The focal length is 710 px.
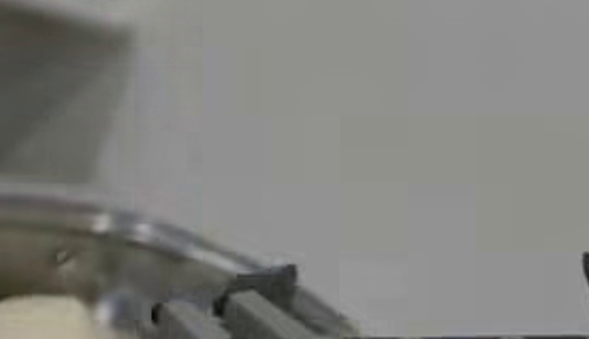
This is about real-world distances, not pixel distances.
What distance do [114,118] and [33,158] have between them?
0.188 metres

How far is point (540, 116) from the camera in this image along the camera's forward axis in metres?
0.532

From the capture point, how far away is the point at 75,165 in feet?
3.200

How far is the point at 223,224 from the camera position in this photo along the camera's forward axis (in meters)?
0.766

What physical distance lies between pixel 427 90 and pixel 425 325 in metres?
0.200

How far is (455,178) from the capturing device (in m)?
0.580

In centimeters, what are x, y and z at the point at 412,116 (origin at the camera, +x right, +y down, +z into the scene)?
(10.6, -4.7, 61.9)

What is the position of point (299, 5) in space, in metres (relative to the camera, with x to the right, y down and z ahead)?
(0.007, -0.172, 0.736)

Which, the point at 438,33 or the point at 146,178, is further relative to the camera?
the point at 146,178

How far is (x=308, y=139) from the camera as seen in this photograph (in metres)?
0.701

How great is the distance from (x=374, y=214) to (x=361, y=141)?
2.74 inches

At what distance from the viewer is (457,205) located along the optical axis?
0.576 metres

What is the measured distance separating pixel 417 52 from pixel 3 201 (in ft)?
1.237

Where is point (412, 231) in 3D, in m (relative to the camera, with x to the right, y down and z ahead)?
(0.103, 0.053, 0.603)

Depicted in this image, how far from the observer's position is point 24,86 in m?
1.102

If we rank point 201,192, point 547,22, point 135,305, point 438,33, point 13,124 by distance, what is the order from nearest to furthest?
point 135,305
point 547,22
point 438,33
point 201,192
point 13,124

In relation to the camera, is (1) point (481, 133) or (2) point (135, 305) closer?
(2) point (135, 305)

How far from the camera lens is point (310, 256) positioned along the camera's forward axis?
2.224ft

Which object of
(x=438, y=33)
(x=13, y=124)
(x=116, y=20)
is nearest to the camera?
(x=438, y=33)

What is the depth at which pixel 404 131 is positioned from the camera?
62.2 centimetres

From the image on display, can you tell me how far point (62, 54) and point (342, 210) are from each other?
1.855 feet

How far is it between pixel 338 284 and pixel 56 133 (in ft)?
1.764
